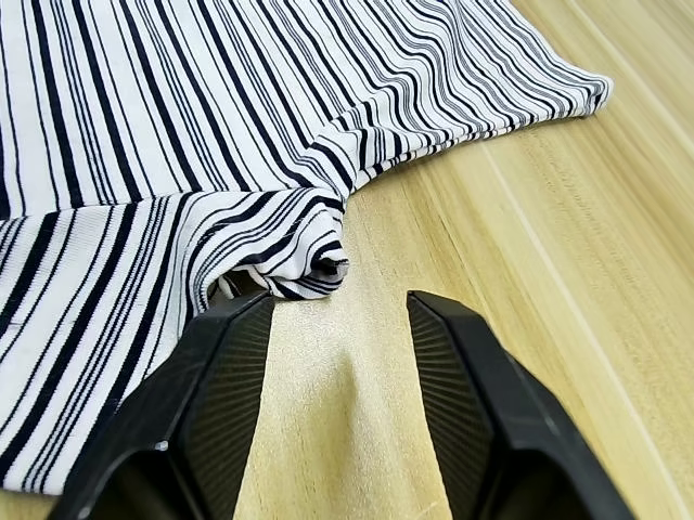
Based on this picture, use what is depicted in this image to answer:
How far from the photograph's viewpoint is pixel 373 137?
16.6 cm

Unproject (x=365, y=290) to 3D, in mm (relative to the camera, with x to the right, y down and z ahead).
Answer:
(9, 5, 139)

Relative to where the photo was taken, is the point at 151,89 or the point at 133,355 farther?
the point at 151,89

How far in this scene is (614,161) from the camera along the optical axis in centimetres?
21.6

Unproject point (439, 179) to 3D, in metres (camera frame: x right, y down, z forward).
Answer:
(0.050, -0.053, 0.176)

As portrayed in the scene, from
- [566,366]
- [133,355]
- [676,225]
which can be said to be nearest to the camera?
[133,355]

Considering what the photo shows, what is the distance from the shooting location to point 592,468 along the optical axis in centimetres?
4.9

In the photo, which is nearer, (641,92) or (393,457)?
(393,457)

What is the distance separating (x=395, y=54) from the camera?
0.208 metres

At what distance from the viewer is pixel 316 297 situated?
13.3 cm

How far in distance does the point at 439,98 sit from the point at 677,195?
0.176 m

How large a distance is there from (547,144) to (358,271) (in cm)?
15.9

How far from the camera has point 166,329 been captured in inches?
4.32

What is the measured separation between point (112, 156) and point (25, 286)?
6.2 cm

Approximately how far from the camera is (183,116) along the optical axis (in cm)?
15.4

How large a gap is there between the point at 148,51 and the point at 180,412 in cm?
19.2

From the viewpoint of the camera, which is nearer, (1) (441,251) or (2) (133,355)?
(2) (133,355)

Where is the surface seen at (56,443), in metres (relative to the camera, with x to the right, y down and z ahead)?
(-0.081, 0.046, 0.091)

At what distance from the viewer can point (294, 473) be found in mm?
106

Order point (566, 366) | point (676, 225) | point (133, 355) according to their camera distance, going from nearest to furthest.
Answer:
point (133, 355), point (566, 366), point (676, 225)

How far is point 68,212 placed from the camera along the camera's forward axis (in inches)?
4.69

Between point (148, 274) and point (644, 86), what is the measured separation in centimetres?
38.9

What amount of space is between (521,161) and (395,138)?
82mm
